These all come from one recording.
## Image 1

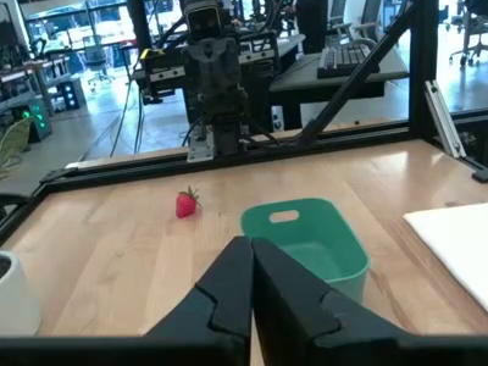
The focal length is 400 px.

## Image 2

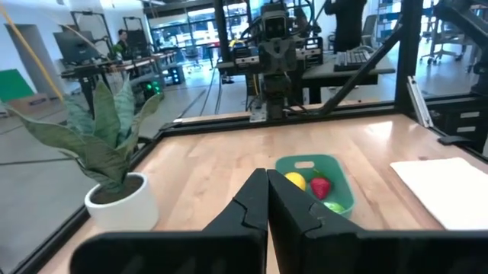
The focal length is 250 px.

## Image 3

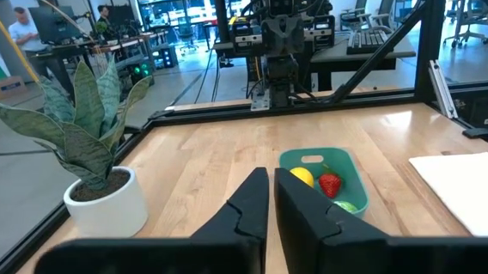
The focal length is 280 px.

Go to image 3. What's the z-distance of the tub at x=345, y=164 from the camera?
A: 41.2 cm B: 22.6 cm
A
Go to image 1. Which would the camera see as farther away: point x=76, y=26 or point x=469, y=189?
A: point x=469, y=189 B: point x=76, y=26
B
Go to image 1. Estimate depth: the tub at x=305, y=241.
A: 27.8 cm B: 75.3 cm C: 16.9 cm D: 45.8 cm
D
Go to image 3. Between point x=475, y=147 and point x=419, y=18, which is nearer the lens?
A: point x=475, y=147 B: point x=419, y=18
A
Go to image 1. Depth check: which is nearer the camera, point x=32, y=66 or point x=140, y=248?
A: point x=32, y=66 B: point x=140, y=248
B
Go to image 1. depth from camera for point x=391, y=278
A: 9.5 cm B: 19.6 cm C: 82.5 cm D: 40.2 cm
D
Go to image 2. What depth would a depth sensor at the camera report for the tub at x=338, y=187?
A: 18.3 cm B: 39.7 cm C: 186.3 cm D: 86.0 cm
B
